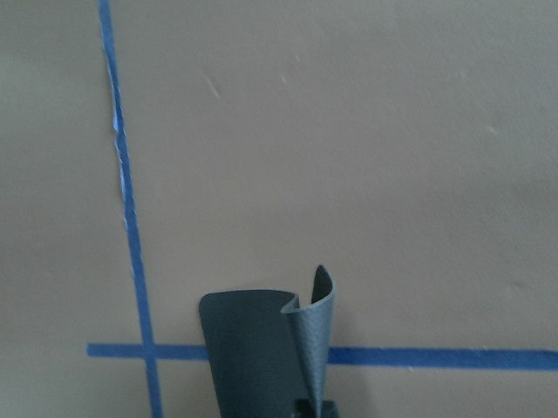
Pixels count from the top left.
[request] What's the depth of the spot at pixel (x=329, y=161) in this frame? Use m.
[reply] 0.22 m
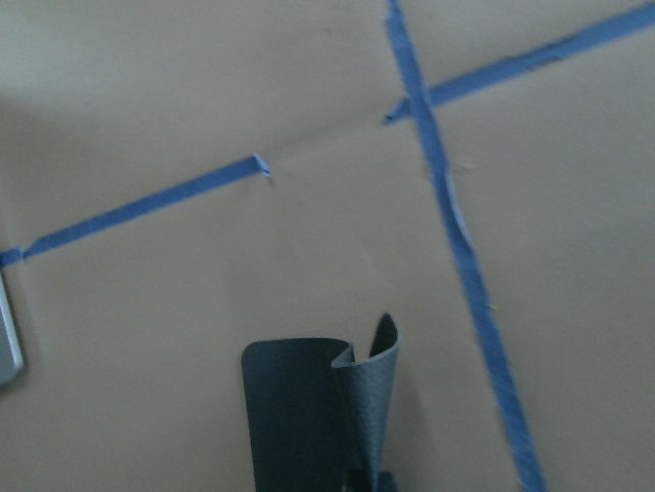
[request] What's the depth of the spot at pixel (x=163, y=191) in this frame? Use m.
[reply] 0.27 m
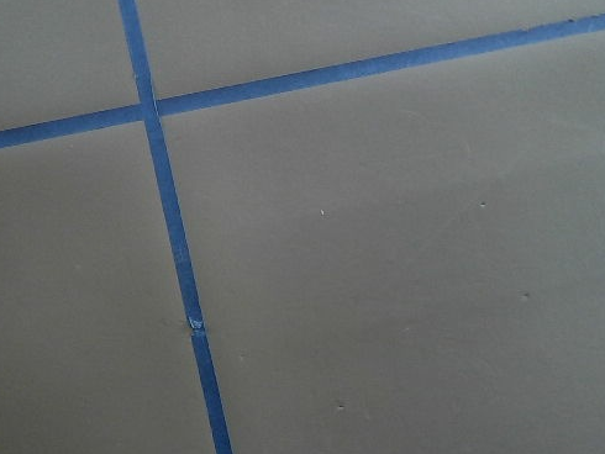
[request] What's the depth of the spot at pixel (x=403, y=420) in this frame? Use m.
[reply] 0.36 m
